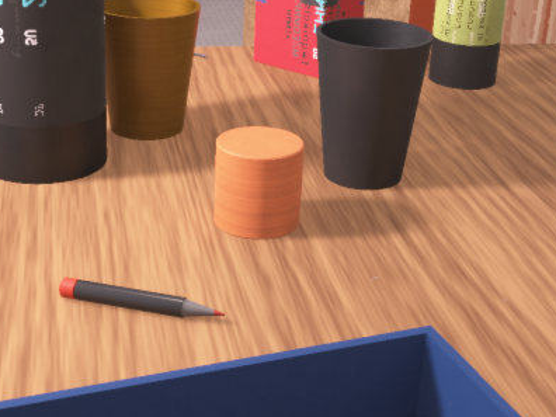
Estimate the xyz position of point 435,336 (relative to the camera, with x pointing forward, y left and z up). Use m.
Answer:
(0.438, -0.064, -0.052)

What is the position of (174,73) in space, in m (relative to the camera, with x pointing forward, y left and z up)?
(0.768, 0.075, 0.097)

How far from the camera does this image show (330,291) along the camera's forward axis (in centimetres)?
59.2

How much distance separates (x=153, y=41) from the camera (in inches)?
29.37

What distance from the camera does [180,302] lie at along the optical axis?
1.814ft

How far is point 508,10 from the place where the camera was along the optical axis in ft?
9.041

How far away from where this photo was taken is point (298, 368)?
42.2 centimetres

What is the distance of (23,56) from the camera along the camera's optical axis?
2.192ft

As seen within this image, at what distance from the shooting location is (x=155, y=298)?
55.6 centimetres

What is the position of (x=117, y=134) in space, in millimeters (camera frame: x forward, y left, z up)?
(793, 120, 55)

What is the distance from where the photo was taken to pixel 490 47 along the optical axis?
92.2cm

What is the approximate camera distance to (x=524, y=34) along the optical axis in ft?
8.757
